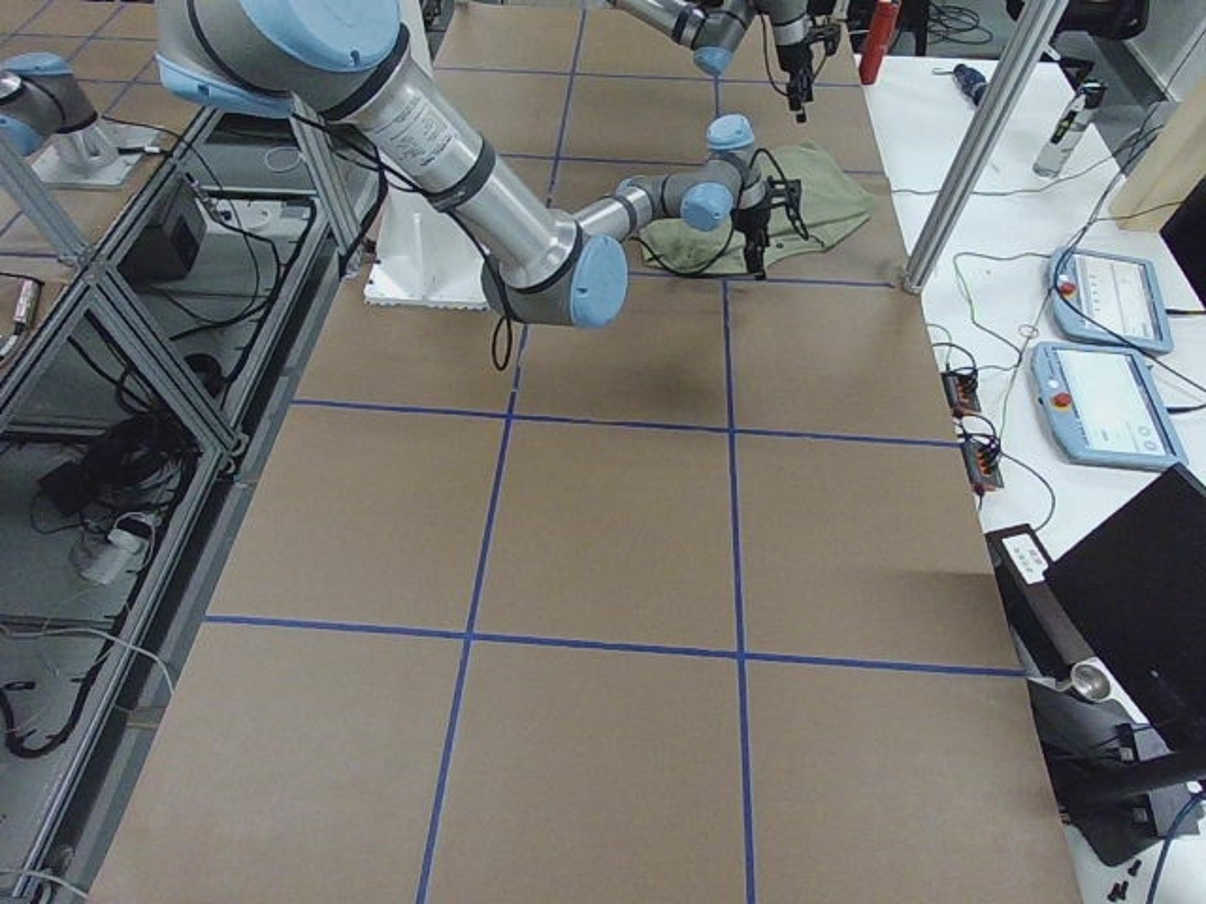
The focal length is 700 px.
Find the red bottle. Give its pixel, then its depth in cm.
(880, 29), 199.8 cm
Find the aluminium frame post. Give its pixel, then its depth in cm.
(1033, 29), 101.5 cm
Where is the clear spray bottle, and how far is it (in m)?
(1067, 132), 1.767 m
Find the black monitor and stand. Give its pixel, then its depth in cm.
(1110, 633), 93.4 cm
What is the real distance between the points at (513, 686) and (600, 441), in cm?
43.8
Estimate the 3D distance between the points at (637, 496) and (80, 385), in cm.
204.0
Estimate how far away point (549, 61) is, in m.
1.979
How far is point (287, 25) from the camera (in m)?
0.543
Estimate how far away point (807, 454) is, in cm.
121.1
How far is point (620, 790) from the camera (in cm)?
90.6
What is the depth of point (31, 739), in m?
1.631
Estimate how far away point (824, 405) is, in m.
1.268
